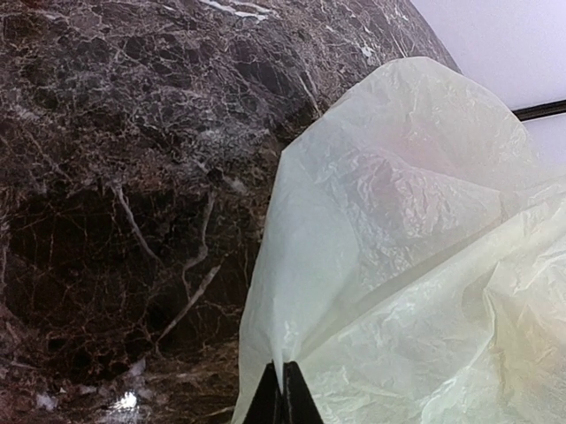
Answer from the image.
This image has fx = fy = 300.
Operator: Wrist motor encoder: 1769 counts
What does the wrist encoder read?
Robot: 1769 counts
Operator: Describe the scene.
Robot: A thin, crinkled whitish plastic bag fills the right side of the view, with the dark gripper tip touching it at the bottom. To its left is a dark brown marbled surface with pale veins. A pale area crossed by a dark strip shows at the top right.
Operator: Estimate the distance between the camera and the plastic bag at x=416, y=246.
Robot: roughly 19.0 centimeters
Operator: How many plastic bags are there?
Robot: Just one.
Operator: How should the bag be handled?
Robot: Gently, to avoid tearing it.
